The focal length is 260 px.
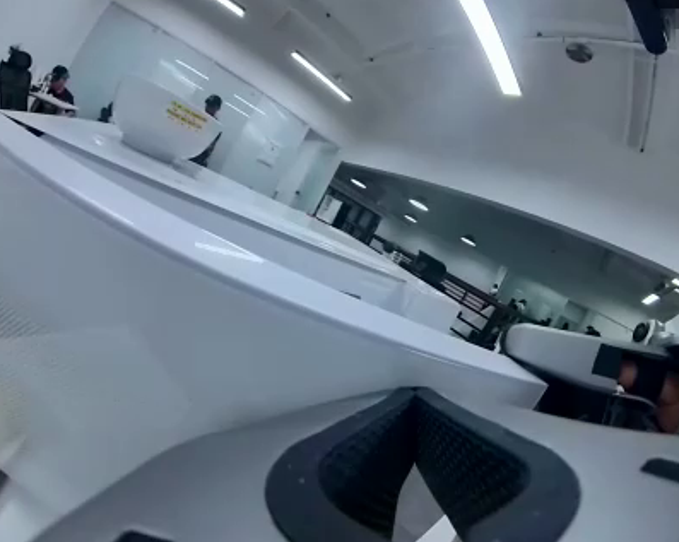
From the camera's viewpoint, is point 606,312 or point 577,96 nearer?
point 577,96

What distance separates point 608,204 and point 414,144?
10.302 ft

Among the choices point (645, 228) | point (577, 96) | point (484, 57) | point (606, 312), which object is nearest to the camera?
point (645, 228)

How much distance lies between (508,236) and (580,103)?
107.21 inches

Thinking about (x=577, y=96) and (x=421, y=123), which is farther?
(x=421, y=123)

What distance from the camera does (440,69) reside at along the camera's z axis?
3012 millimetres

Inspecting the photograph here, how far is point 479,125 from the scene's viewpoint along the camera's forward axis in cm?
314.0

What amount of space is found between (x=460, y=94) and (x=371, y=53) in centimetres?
174.0

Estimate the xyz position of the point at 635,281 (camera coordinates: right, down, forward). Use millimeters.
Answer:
(5468, 243, 2856)

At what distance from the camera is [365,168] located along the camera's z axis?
491.6 cm

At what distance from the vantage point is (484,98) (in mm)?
2968

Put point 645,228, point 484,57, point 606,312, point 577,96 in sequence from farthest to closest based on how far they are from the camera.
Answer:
point 606,312 > point 484,57 > point 577,96 > point 645,228

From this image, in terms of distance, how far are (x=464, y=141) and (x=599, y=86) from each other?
2020mm

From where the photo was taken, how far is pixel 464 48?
239.6 centimetres

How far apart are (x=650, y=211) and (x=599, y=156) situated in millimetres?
902

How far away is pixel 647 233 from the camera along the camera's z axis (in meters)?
1.446

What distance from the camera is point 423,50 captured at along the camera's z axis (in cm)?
283.5

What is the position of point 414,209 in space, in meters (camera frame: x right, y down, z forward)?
(1.537, -1.308, 5.169)

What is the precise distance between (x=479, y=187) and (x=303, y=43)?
425.9cm

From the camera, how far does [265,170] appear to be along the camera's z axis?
510.6 cm

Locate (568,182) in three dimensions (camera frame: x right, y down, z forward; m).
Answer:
(2.610, -1.077, 2.152)

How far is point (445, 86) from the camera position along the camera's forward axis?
3286 millimetres
